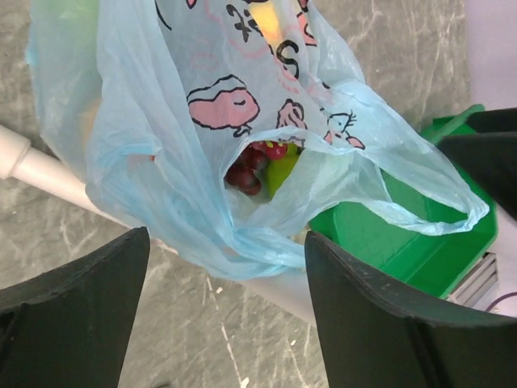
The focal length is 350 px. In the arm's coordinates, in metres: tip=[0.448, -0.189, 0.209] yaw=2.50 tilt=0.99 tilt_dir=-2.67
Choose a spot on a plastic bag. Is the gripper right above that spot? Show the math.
Plastic bag: at (230, 73)
Spot straight below the gripper: (200, 230)
Gap right in the picture ≈ 0.036 m
Gap up in the picture ≈ 0.089 m
Picture right, in the arm's axes = (cos(yaw), sin(yaw)) = (cos(2.50), sin(2.50)) = (-0.801, 0.598)
Picture up, in the arm's axes = (-sin(yaw), cos(yaw)) = (-0.598, -0.801)
Move = gap right × picture right + gap up × picture up = 0.036 × (-0.801, 0.598) + 0.089 × (-0.598, -0.801) = (-0.082, -0.050) m
New position = tip + move = (0.448, -0.189) + (-0.082, -0.050) = (0.366, -0.239) m
Distance to move = √((-0.082)² + (-0.050)²) = 0.096 m
Lined up (within 0.02 m)? 0.096 ≥ 0.02, so no
